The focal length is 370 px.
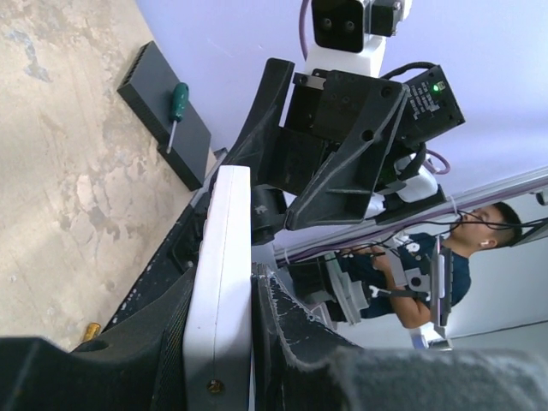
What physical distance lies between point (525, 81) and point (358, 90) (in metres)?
0.612

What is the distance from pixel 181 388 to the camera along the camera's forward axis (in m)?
0.090

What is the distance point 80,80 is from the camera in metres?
0.438

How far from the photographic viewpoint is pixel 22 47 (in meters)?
0.367

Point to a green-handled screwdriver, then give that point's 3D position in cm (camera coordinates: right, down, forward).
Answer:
(178, 101), at (-15.5, -16.8, 58.8)

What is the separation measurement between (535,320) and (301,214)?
133.50 inches

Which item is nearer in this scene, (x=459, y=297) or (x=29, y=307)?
(x=29, y=307)

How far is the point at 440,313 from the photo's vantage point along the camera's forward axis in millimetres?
704

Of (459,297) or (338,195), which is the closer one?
(338,195)

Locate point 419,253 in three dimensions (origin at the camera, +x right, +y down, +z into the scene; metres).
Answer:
(0.352, 0.115, 0.913)

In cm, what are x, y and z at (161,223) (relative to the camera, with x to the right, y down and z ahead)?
(-15.9, 2.5, 50.8)

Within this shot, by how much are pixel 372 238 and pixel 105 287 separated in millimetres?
626

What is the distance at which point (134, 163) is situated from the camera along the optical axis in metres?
0.492

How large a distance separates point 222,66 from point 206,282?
706 millimetres

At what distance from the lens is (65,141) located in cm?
38.2

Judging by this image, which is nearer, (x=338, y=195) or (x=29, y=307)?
(x=338, y=195)

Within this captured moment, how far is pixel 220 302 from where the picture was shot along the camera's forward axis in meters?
0.112

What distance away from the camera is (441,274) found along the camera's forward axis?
0.713m
